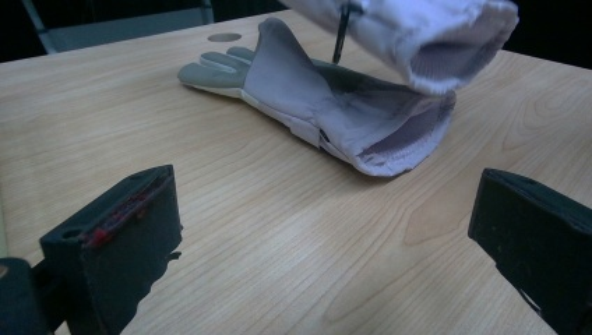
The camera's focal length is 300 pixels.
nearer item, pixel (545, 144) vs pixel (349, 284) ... Pixel (349, 284).
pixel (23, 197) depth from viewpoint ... 18.2 centimetres.
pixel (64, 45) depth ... 129.5 centimetres.
